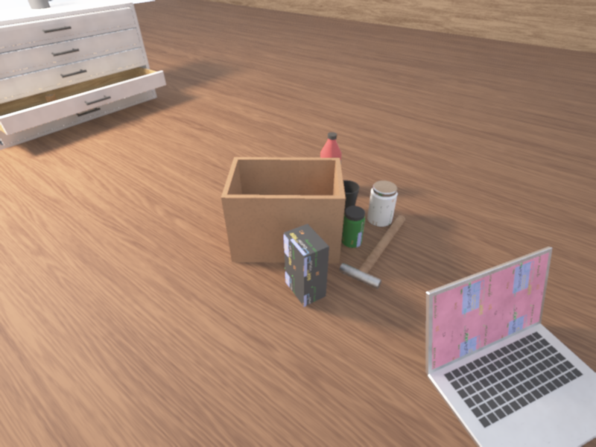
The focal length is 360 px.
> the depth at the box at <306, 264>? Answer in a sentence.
Judging by eye, the box at <306, 264> is 0.80 m from the camera.
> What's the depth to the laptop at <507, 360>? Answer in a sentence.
Along the camera's viewing axis, the laptop at <507, 360> is 0.76 m out.
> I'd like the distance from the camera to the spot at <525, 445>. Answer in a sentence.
Along the camera's viewing axis, the spot at <525, 445> is 0.64 m out.
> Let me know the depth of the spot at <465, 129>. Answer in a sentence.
The range from the camera to the spot at <465, 129> is 1.67 m.
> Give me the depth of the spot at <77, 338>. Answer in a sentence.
Measured from the camera, the spot at <77, 338> is 0.82 m away.
